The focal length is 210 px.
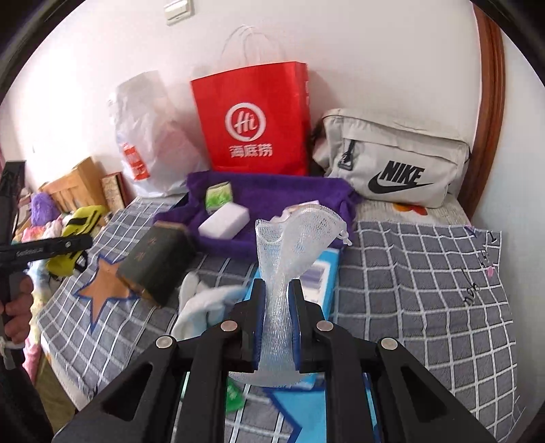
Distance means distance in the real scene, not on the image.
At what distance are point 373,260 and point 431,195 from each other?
0.739 feet

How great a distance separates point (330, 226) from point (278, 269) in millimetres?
43

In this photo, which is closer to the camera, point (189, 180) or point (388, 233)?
point (388, 233)

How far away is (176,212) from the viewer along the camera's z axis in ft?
1.26

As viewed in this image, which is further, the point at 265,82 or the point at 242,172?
the point at 242,172

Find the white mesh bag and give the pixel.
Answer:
(292,245)

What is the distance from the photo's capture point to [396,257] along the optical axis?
0.29m

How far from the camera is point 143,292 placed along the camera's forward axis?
246mm

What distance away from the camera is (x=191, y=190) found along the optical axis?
1.390 ft

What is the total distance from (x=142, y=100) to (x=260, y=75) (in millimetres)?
253

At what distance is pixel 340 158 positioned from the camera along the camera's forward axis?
394mm

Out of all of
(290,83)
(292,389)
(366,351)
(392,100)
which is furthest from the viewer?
(392,100)

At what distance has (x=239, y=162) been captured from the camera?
455 millimetres

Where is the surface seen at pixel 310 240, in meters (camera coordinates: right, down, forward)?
(0.021, 0.005, 0.130)

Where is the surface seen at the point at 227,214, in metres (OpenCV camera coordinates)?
(-0.086, -0.031, 0.361)

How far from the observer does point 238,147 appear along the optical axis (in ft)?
1.40

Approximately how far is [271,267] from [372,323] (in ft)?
0.58

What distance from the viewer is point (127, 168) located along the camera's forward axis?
0.44 meters
